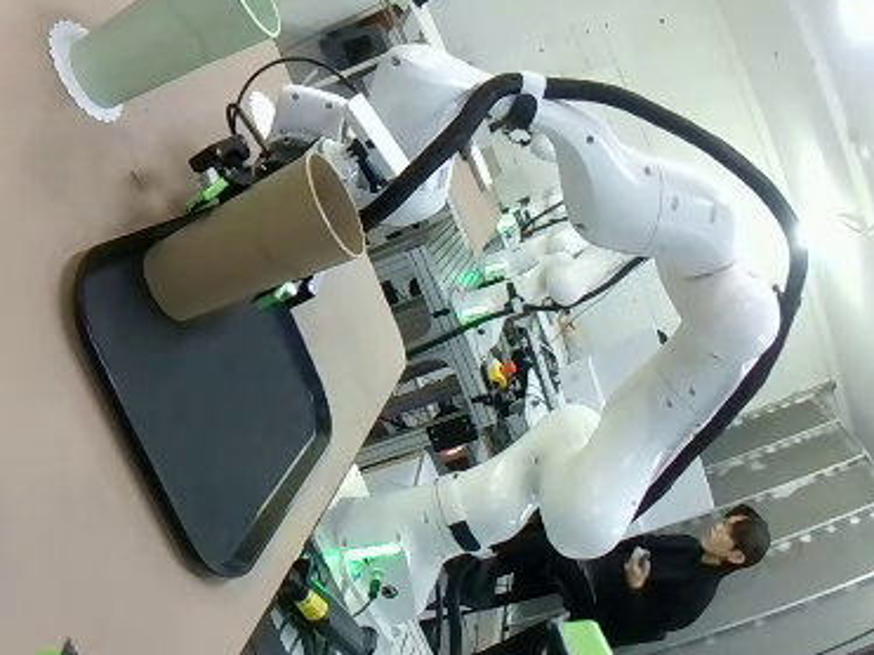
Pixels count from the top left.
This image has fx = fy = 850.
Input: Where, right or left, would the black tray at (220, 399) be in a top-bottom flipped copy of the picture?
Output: left
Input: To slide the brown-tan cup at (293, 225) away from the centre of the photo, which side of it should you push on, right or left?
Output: right
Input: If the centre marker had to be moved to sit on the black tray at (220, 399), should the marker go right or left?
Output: left
